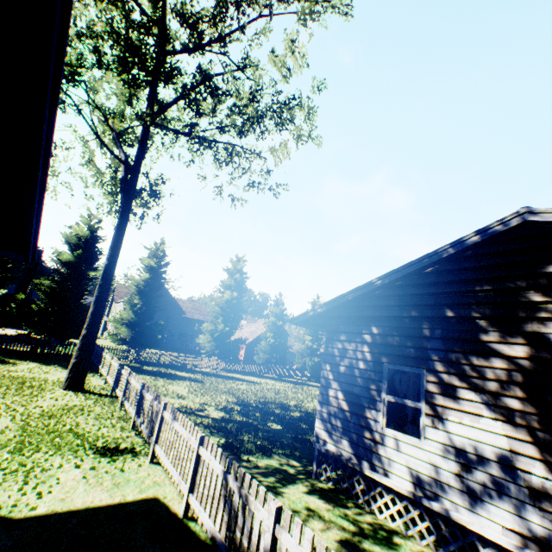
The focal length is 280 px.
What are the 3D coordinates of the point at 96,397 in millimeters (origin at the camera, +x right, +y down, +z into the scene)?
(-7681, 5176, 11789)

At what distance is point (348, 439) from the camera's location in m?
7.27

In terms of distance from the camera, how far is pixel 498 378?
5.25 meters

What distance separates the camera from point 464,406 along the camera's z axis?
5539 millimetres

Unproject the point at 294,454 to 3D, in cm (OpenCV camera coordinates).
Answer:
(63, 607, 936)

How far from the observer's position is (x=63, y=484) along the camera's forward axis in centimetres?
552

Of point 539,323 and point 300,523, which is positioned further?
point 539,323

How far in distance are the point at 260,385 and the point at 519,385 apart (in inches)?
859

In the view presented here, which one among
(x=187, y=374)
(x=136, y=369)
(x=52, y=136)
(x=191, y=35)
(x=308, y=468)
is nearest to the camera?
(x=52, y=136)

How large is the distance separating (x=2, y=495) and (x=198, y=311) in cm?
6442

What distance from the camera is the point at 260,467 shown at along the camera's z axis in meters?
7.85

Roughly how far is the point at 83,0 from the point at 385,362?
1737 cm

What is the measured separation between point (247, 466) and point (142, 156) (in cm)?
1429

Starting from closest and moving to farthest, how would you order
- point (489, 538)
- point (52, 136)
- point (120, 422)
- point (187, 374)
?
point (52, 136), point (489, 538), point (120, 422), point (187, 374)

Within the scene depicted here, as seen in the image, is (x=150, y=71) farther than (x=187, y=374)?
No

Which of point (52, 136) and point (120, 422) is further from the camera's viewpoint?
point (120, 422)

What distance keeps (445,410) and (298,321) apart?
4.65m

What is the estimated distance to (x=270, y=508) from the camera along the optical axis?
3.54 metres

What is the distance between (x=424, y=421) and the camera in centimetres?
601

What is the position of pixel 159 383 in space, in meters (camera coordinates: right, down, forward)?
(-7.48, 6.92, 17.80)

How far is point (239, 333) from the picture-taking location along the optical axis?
189 ft

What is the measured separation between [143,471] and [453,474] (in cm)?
675

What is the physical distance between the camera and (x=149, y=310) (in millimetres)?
27047
